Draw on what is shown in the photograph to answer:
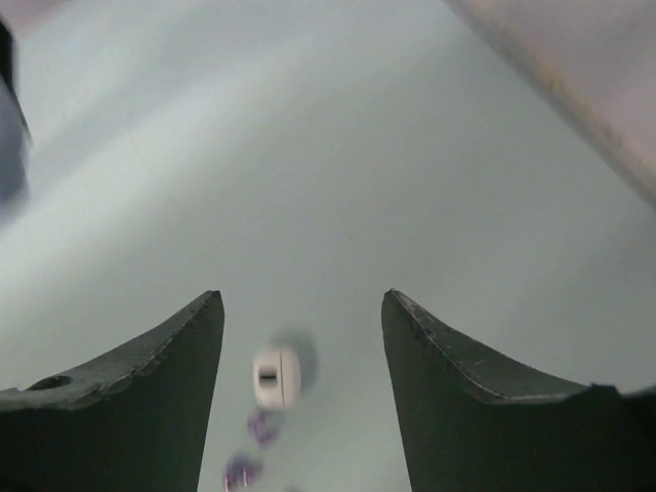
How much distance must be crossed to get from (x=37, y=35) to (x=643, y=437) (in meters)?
0.773

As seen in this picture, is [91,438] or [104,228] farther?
[104,228]

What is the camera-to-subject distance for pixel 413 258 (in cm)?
44.3

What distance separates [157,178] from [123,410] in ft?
1.598

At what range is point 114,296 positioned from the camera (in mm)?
477

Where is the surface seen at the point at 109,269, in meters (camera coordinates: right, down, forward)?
(-0.249, 0.026, 0.486)

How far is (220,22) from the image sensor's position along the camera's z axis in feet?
1.812

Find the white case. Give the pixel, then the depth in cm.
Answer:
(276, 376), 40.9 cm

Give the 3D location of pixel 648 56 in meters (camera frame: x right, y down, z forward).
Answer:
(0.281, -0.166, 0.400)

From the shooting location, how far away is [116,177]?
516 mm

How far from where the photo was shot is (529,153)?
45.5 cm

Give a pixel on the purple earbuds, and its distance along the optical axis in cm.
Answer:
(261, 424), 42.1 cm

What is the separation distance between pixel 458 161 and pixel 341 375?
0.810ft

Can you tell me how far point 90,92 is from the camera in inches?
21.84

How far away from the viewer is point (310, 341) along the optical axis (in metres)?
0.435

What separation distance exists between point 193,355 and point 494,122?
1.467ft

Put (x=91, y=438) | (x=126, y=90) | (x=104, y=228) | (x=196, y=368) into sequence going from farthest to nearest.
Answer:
(x=126, y=90)
(x=104, y=228)
(x=196, y=368)
(x=91, y=438)

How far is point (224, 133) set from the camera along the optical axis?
1.672 ft
